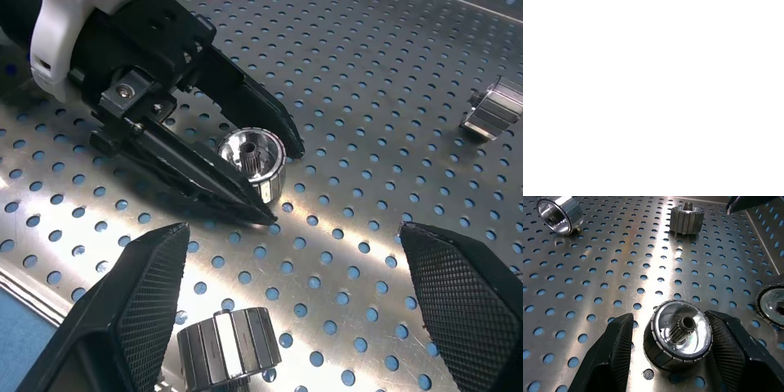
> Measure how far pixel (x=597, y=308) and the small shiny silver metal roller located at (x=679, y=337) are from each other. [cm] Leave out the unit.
6.6
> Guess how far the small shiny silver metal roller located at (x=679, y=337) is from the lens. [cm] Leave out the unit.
8.2
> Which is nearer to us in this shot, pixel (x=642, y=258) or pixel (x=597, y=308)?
pixel (x=597, y=308)
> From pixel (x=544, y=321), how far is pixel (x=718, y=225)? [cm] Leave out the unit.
21.4
